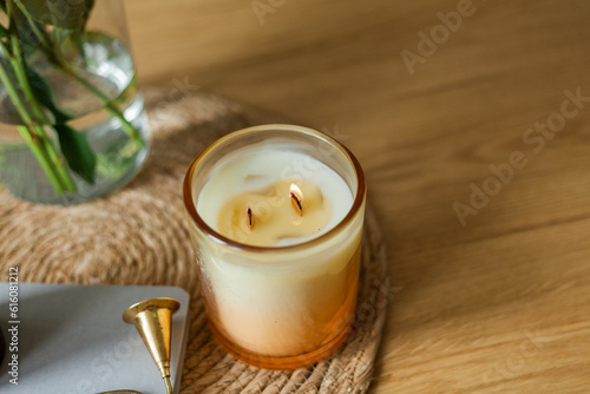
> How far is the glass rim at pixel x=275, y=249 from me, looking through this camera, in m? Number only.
0.430
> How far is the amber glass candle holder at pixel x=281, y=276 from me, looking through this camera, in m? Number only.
0.443
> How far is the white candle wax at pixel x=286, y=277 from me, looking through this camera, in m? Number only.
0.444
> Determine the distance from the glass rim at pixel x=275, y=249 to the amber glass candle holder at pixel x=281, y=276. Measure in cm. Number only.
1.8
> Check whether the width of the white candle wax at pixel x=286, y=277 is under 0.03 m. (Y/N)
N
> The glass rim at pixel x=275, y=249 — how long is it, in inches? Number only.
3.1
